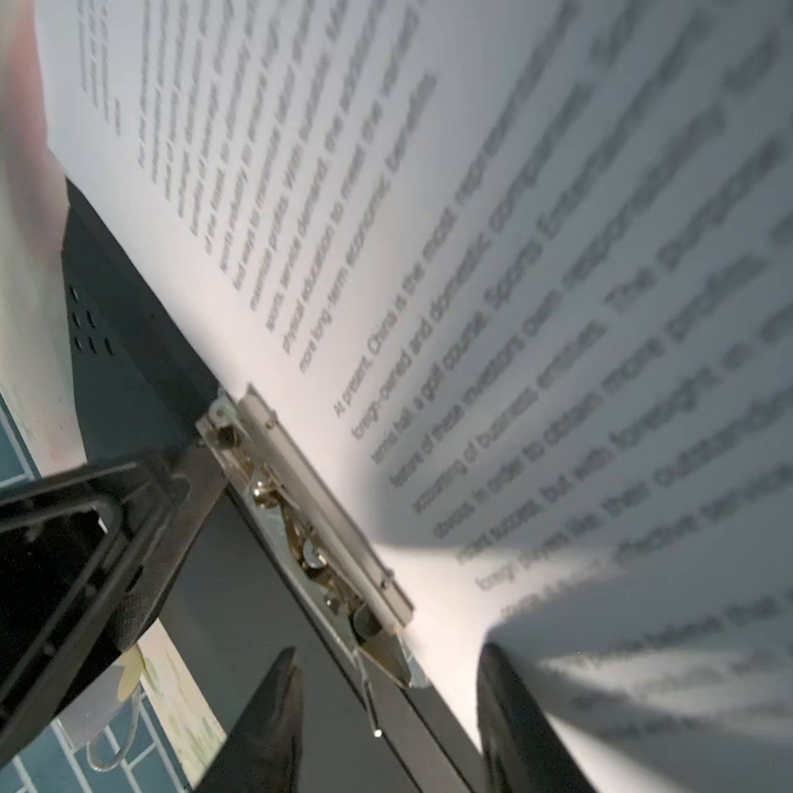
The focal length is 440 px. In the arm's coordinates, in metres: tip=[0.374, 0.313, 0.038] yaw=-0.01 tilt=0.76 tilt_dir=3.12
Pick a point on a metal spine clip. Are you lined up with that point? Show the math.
Metal spine clip: pixel (316, 536)
Spot straight below the gripper: (425, 616)
Gap right in the picture ~ -0.035 m
Gap up in the picture ~ 0.005 m
Picture right, in the arm's axes = (cos(yaw), sin(yaw)) = (cos(-0.01), sin(-0.01)) = (1.000, -0.010)
Picture up, in the arm's axes = (-sin(yaw), cos(yaw)) = (0.010, 1.000)
Move = gap right * picture right + gap up * picture up = -0.035 * (1.000, -0.010) + 0.005 * (0.010, 1.000) = (-0.035, 0.005) m
Goal = tip + move = (0.374, 0.313) + (-0.035, 0.005) = (0.339, 0.318) m
Length of the move = sqrt((-0.035)**2 + 0.005**2) = 0.035 m
Lined up (within 0.02 m)? 0.035 >= 0.02, so no
